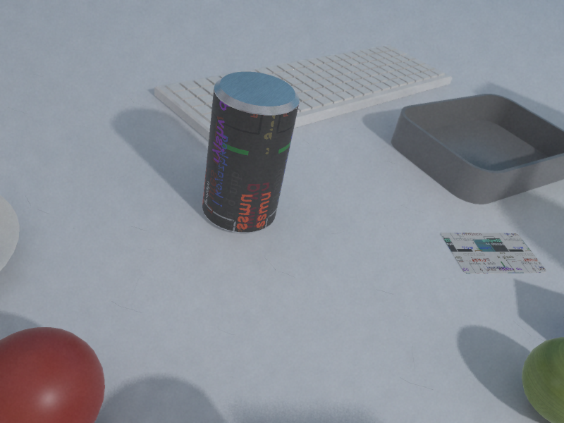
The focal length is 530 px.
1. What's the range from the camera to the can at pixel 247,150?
About 39.6 cm
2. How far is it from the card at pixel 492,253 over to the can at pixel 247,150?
About 25.5 cm
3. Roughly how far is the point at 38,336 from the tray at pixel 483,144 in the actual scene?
About 56.5 cm
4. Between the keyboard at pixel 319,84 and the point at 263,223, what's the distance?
About 29.8 cm
